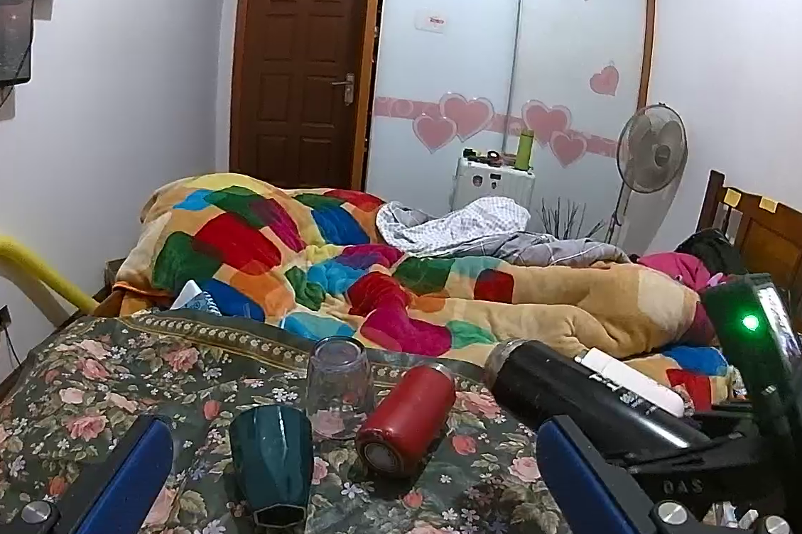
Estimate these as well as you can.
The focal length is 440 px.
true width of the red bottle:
5.9 centimetres.
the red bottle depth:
34.6 centimetres.
